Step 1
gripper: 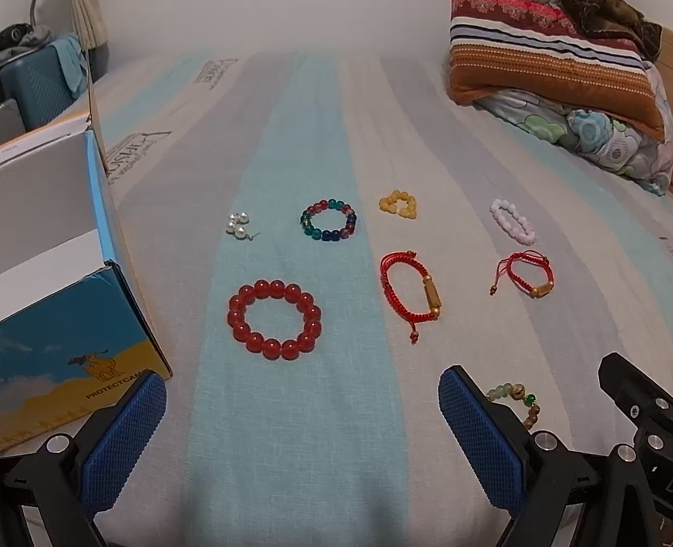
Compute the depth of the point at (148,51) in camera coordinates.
93.7 centimeters

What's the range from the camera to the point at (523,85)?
69.8 centimeters

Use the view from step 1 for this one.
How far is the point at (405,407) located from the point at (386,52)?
122.9 centimeters

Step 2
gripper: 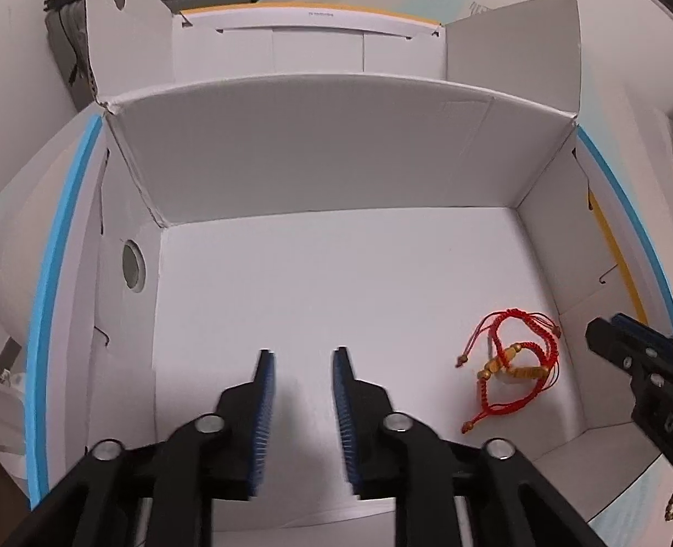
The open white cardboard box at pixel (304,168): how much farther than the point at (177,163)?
3.1 centimeters

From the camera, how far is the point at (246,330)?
21.2 centimeters

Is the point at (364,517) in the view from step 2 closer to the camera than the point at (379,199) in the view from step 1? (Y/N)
Y

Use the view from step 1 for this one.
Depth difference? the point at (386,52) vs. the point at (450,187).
60.2 centimeters

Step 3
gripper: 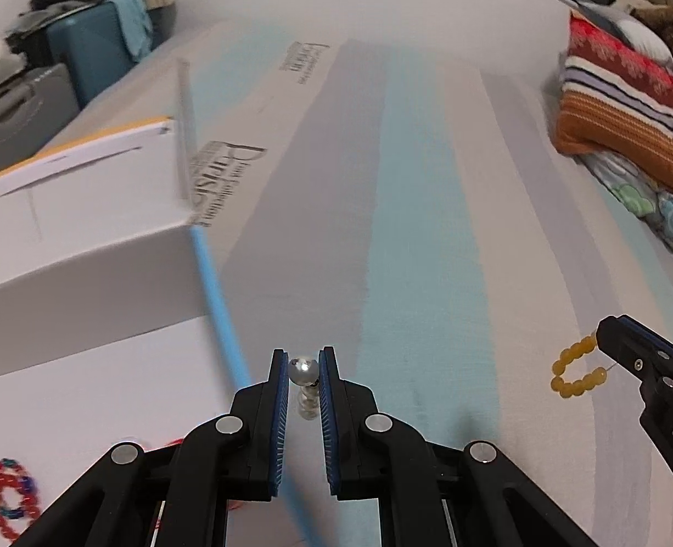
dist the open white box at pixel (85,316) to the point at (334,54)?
89.6 centimeters

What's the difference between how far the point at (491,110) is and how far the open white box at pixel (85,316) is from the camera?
52.1 centimeters

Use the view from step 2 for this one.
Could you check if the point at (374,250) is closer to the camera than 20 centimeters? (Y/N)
N

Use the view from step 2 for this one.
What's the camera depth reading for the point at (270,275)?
23.1 centimeters

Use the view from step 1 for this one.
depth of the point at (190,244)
30.9 centimeters

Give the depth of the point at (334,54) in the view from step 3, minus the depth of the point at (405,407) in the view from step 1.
58.6 centimeters

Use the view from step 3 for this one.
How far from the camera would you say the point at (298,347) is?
29.7 centimeters

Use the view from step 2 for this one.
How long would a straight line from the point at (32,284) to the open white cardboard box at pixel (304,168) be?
25.3 centimeters

